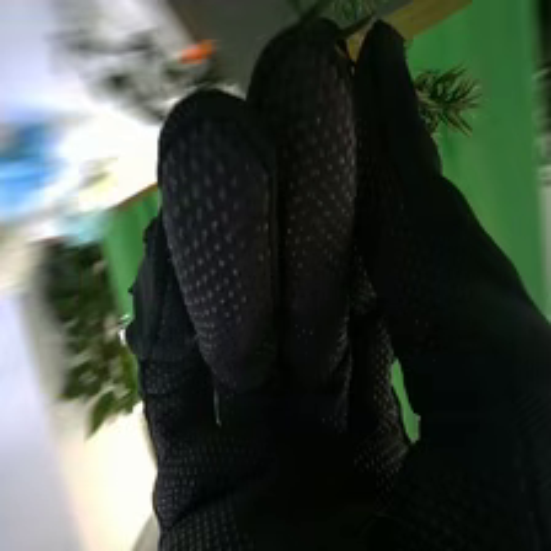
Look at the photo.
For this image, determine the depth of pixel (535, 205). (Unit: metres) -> 1.115m.
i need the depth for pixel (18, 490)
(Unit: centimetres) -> 234.5cm.
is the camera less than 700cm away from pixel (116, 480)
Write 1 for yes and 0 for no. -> 1
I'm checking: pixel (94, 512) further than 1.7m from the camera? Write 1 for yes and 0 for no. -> 1
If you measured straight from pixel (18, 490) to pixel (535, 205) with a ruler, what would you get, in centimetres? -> 366.5cm.
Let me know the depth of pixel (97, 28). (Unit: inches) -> 5.5in.
